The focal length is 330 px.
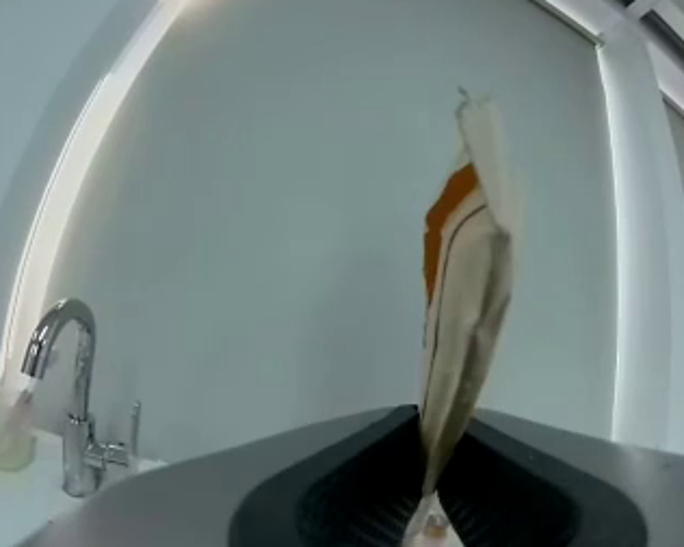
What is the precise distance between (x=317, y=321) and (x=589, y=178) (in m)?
1.065

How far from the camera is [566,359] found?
31.64 inches

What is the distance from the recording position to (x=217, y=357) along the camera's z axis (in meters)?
0.654

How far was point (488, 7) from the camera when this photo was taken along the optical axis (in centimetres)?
96.0

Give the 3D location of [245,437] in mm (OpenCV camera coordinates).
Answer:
(-202, 326, 638)

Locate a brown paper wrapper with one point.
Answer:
[466,290]

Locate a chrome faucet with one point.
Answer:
(79,455)

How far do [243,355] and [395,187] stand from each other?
50.9 cm

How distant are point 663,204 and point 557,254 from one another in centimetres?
50.3

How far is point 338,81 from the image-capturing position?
2.590 feet

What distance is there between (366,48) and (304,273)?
0.664m

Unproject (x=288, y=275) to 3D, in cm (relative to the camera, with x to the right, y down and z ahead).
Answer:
(-11.1, 0.5, 70.2)

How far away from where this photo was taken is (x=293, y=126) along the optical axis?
0.750m

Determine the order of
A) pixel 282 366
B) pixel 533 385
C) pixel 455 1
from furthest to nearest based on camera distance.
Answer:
pixel 455 1 → pixel 533 385 → pixel 282 366

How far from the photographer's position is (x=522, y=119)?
35.37 inches

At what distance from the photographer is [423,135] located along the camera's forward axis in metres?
0.812

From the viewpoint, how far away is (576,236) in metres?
0.876

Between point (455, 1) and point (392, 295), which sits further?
point (455, 1)

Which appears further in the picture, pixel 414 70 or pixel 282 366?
pixel 414 70
